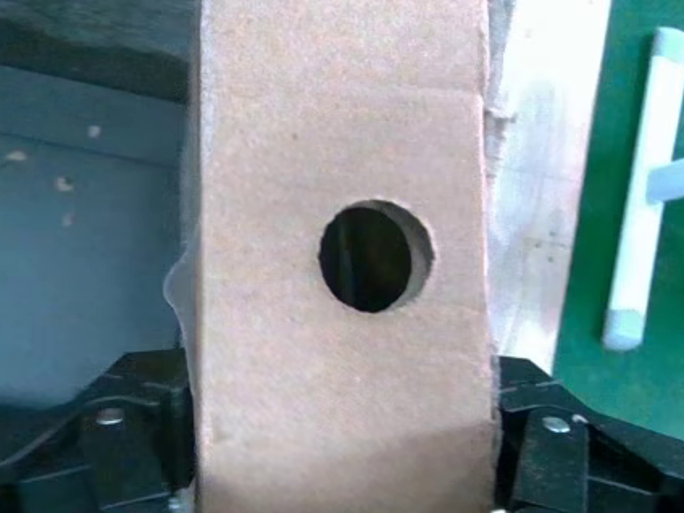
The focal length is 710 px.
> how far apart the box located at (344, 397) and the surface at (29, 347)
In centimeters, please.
37.8
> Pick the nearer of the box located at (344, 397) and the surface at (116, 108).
box located at (344, 397)
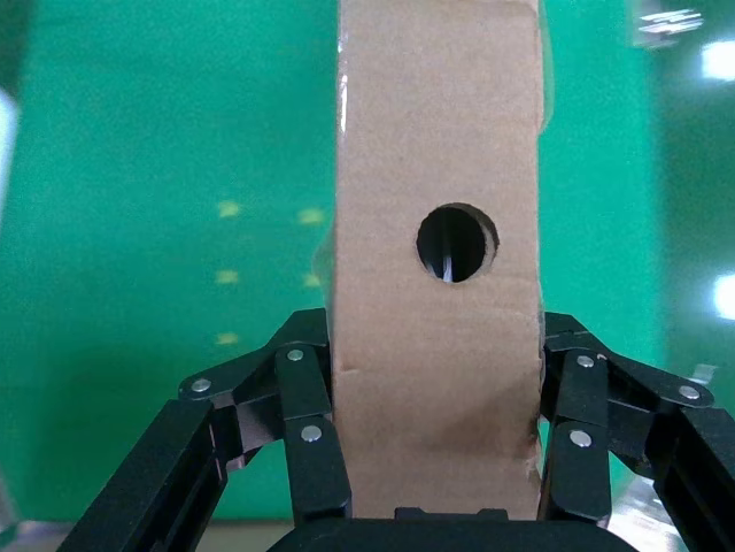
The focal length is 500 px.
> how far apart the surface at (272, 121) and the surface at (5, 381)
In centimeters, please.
32.3
